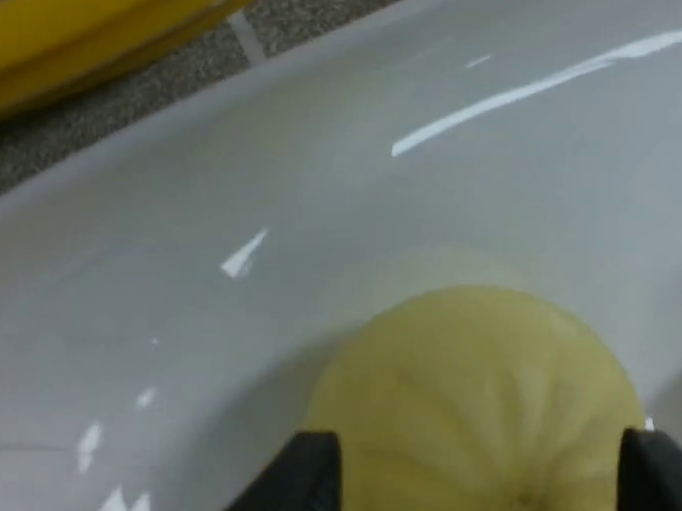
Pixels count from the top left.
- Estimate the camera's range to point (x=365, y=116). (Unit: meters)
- ~0.139 meters
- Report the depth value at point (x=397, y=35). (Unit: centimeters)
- ~13.4 centimeters
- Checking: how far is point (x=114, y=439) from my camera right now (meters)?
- ~0.146 meters
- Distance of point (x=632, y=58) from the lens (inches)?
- ~5.8 inches
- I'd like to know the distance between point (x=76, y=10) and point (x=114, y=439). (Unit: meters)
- ~0.081 meters
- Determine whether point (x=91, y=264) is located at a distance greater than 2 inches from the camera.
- yes
